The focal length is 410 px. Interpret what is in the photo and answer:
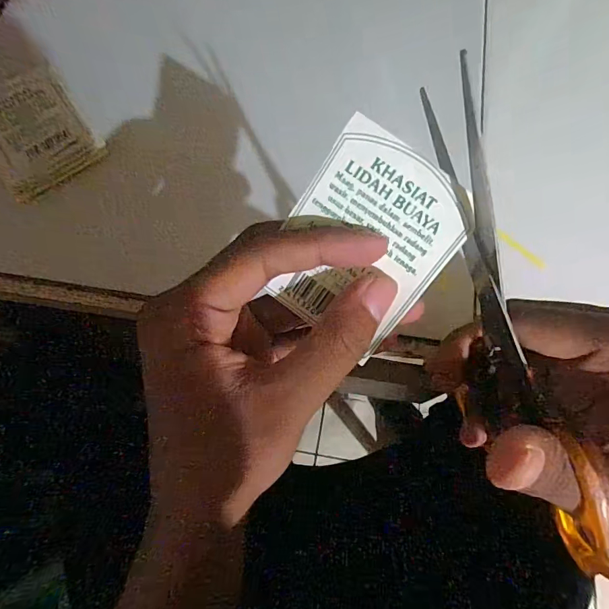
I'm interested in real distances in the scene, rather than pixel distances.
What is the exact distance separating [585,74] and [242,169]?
429 millimetres

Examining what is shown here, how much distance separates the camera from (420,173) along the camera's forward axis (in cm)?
14.2

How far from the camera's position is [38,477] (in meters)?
0.430

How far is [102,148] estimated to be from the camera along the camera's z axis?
11.35 inches

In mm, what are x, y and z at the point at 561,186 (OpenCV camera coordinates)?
(325, -148, 522)

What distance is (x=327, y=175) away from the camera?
14.7 cm

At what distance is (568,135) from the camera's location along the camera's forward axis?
50.0cm

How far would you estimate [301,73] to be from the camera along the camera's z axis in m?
0.531

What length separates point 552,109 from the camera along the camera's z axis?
500 mm

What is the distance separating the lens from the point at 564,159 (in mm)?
512

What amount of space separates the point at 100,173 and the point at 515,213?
1.665ft

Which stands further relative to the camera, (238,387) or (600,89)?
(600,89)

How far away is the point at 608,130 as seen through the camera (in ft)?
1.556

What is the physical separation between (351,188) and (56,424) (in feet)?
1.506

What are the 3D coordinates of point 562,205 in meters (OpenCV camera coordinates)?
(0.329, -0.126, 0.526)

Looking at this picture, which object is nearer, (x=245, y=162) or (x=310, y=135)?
(x=245, y=162)

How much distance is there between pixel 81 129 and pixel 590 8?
512mm

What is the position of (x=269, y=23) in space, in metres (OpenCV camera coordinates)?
(-0.041, -0.325, 0.485)

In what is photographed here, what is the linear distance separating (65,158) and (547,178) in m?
0.537

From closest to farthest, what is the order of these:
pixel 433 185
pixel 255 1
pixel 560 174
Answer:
pixel 433 185, pixel 255 1, pixel 560 174

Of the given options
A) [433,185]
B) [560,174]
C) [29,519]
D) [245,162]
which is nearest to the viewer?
[433,185]

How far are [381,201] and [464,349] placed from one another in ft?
0.251

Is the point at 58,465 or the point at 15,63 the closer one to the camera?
the point at 15,63
